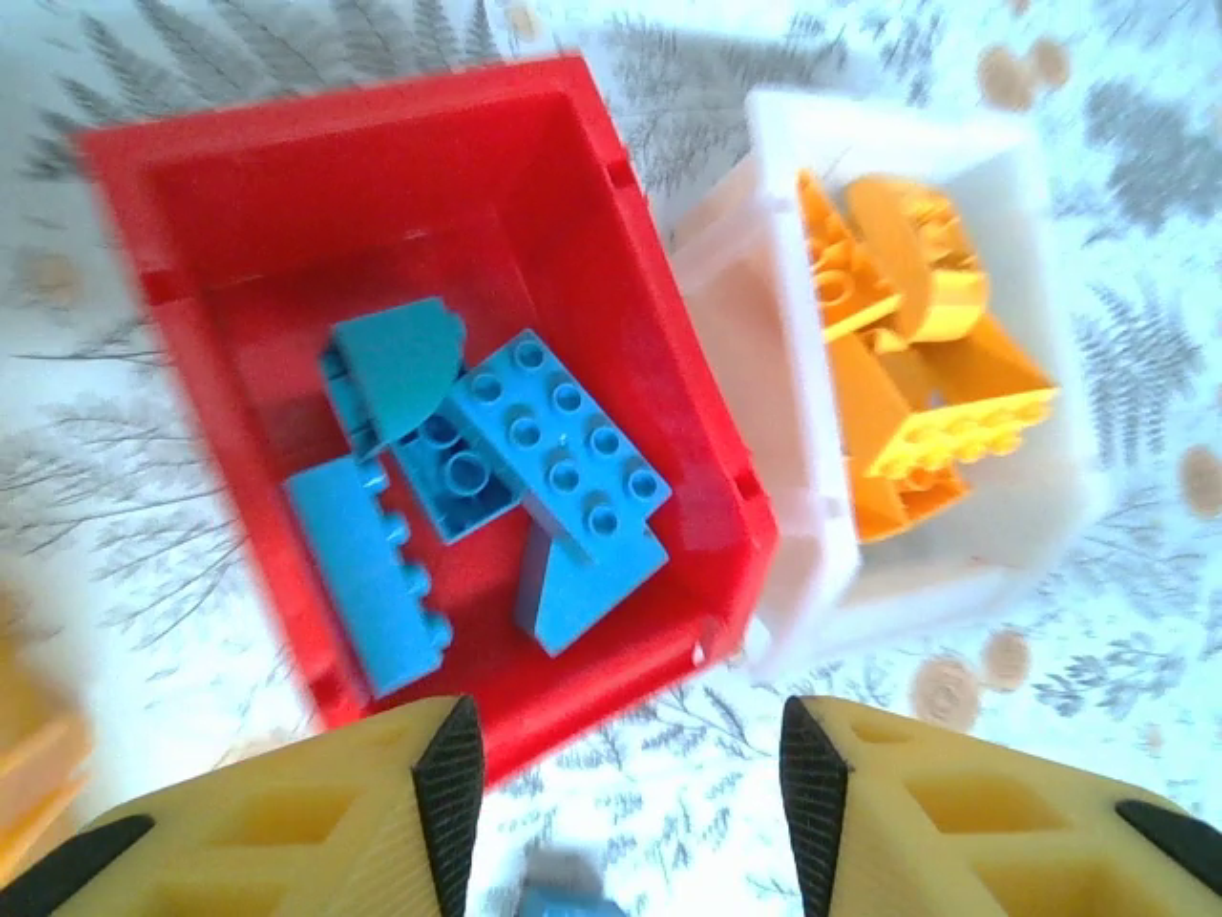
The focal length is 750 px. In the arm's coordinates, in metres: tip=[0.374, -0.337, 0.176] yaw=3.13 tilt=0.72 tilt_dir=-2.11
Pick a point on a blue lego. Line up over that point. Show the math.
Blue lego: pixel (396, 639)
Going straight down, the gripper lands at: (448, 648)
Gap right in the picture ≈ -0.014 m
Gap up in the picture ≈ 0.003 m
Picture right, in the arm's axes = (cos(yaw), sin(yaw)) = (cos(3.13), sin(3.13)) = (-1.000, 0.012)
Picture up, in the arm's axes = (-sin(yaw), cos(yaw)) = (-0.012, -1.000)
Move = gap right × picture right + gap up × picture up = -0.014 × (-1.000, 0.012) + 0.003 × (-0.012, -1.000) = (0.014, -0.003) m
New position = tip + move = (0.374, -0.337) + (0.014, -0.003) = (0.388, -0.340) m
Distance to move = √(0.014² + (-0.003)²) = 0.014 m
Lined up to begin with (within 0.02 m)? 0.014 < 0.02, so yes
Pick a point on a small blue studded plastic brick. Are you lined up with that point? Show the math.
Small blue studded plastic brick: pixel (520, 409)
Going straight down, the gripper lands at: (448, 648)
Gap right in the picture ≈ 0.016 m
Gap up in the picture ≈ 0.065 m
Picture right, in the arm's axes = (cos(yaw), sin(yaw)) = (cos(3.13), sin(3.13)) = (-1.000, 0.012)
Picture up, in the arm's axes = (-sin(yaw), cos(yaw)) = (-0.012, -1.000)
Move = gap right × picture right + gap up × picture up = 0.016 × (-1.000, 0.012) + 0.065 × (-0.012, -1.000) = (-0.017, -0.065) m
New position = tip + move = (0.374, -0.337) + (-0.017, -0.065) = (0.357, -0.402) m
Distance to move = √((-0.017)² + (-0.065)²) = 0.067 m
Lined up (within 0.02 m)? 0.067 ≥ 0.02, so no
